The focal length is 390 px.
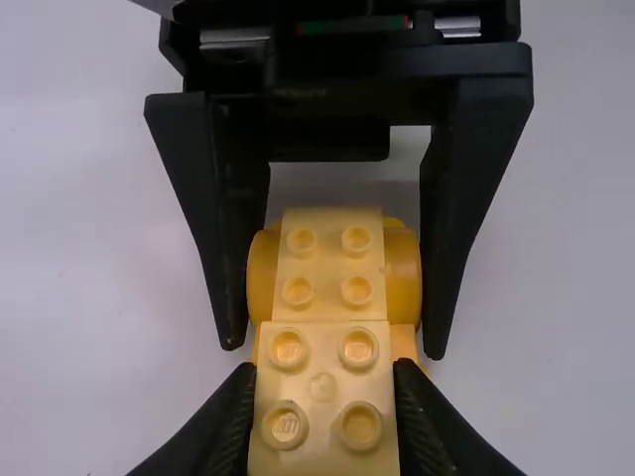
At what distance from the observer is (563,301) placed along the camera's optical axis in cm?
14.3

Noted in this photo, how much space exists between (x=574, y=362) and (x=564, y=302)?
22mm

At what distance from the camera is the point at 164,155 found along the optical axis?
109 mm

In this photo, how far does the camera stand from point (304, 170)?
0.606 ft

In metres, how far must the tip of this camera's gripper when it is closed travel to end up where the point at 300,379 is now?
0.007

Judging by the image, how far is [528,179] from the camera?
172mm

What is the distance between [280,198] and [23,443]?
0.13 meters

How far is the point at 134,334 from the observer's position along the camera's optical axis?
14.9 cm

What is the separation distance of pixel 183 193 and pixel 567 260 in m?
0.14

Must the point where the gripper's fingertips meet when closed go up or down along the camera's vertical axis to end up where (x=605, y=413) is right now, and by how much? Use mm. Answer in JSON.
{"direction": "down", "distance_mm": 20}

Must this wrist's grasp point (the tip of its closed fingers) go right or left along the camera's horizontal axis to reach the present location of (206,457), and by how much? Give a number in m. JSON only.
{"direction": "left", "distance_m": 0.018}

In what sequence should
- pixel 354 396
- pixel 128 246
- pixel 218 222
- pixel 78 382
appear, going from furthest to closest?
pixel 128 246 → pixel 78 382 → pixel 218 222 → pixel 354 396

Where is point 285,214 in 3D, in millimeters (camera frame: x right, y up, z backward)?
(-13, 9, -128)

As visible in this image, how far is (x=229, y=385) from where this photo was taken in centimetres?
7.7

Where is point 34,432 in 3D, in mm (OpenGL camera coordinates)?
(-101, -66, -133)

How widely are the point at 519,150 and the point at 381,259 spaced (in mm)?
112

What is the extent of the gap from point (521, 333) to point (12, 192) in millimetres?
241

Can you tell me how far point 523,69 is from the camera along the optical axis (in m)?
0.10

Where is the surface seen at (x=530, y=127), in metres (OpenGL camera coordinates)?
(0.100, 0.056, -0.189)

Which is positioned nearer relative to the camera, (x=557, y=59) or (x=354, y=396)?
(x=354, y=396)

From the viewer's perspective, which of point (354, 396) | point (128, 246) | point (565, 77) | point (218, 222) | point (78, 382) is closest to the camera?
point (354, 396)

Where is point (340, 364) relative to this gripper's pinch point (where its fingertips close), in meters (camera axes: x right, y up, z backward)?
(0.003, 0.004, -0.002)

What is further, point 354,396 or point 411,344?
point 411,344

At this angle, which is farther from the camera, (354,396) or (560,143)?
(560,143)

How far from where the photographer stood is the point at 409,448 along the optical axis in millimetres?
77

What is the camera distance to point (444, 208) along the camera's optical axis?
10.6cm

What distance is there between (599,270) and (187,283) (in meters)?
0.16
